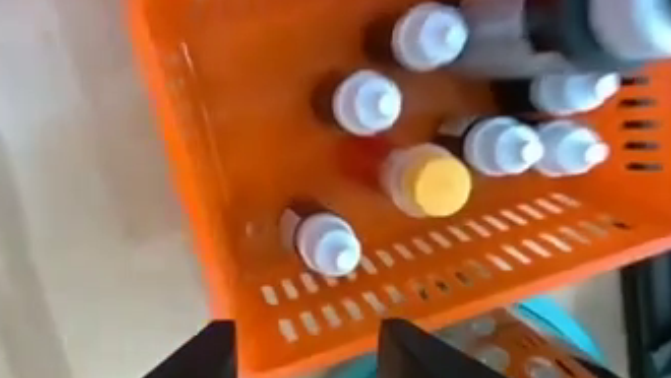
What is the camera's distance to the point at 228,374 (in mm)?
88

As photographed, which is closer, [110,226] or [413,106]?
[110,226]

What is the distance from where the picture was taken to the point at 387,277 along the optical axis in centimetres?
21.8

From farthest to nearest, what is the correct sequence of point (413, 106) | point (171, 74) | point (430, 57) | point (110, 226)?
1. point (413, 106)
2. point (110, 226)
3. point (430, 57)
4. point (171, 74)

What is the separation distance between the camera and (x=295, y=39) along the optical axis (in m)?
0.225

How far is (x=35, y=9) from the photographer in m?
0.203

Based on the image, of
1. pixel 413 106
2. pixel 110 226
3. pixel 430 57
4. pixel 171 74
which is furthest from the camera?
pixel 413 106

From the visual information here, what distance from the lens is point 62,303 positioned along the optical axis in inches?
8.53

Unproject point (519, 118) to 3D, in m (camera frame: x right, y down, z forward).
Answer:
(0.064, -0.024, 0.246)

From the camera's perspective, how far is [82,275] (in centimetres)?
21.7

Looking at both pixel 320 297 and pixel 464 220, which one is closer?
pixel 320 297

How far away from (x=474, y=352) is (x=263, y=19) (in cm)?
13.0

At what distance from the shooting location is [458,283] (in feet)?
0.680

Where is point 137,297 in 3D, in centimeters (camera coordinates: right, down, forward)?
(-7.0, 3.8, 22.4)

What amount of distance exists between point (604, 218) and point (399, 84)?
0.082 m

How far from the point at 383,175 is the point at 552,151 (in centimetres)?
5.6

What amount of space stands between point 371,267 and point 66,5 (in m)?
0.131

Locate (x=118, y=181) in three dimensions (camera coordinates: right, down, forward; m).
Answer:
(-0.073, -0.002, 0.217)

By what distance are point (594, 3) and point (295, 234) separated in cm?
10.3

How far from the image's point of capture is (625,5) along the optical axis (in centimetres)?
15.5

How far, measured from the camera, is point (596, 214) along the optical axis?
232 millimetres

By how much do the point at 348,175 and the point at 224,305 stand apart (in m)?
0.080

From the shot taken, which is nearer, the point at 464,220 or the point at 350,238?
the point at 350,238
